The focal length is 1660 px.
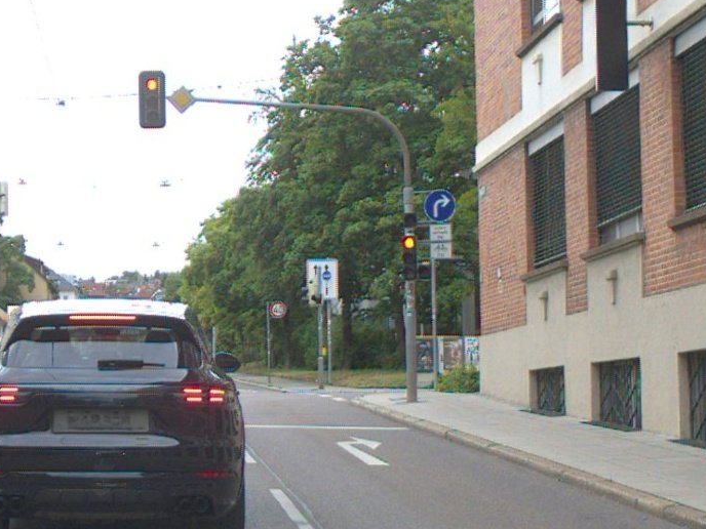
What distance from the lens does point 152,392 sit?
10.4 meters

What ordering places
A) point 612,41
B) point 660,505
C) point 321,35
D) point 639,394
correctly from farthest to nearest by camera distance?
point 321,35 > point 639,394 > point 612,41 > point 660,505

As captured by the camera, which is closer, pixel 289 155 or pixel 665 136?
pixel 665 136

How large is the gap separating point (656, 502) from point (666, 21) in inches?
333

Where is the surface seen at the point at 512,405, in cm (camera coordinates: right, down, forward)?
(275, 234, 2905)

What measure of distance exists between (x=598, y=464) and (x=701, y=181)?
4.59 m

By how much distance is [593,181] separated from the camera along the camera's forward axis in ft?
81.8

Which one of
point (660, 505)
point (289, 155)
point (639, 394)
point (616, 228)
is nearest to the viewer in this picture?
point (660, 505)

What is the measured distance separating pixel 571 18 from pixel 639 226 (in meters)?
4.22

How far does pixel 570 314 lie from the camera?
26.1m

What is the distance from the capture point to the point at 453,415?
88.5 ft

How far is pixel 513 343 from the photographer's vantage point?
1175 inches

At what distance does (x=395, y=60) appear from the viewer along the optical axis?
57.8m

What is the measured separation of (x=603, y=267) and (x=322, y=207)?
32.7 meters

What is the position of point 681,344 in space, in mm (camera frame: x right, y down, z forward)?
(4009, 955, 20838)

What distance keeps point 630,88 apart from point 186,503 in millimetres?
13564

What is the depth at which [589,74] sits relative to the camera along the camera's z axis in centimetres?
2497

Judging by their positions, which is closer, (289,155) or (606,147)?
(606,147)

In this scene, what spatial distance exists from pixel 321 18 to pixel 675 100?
3920 cm

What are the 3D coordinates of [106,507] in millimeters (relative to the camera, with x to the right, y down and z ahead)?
(-1582, 1494, 10518)

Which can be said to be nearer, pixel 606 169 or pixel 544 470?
pixel 544 470

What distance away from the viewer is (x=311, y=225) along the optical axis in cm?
6438

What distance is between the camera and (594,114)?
25.1m
